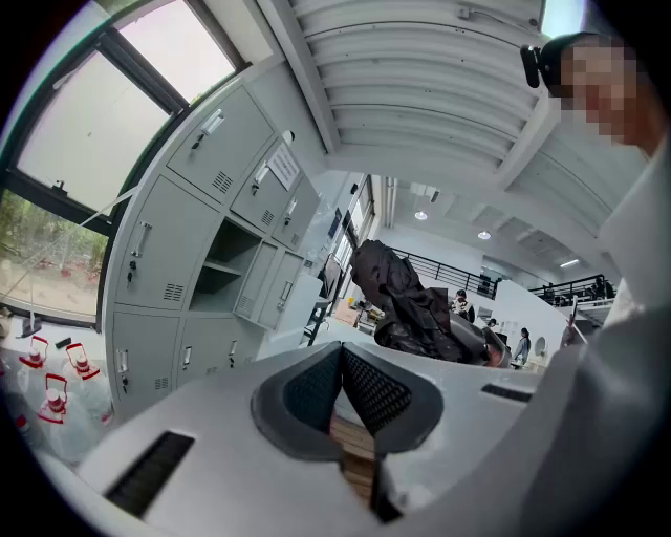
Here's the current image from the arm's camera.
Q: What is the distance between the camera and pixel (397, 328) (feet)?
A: 0.6 feet
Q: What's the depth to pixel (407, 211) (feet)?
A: 18.6 feet
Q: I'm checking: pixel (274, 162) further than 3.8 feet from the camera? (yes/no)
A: No
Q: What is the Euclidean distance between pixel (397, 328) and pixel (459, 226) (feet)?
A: 22.1 feet
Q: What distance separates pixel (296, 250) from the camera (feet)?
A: 3.5 feet
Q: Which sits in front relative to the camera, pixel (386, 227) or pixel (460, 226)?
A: Pixel (460, 226)
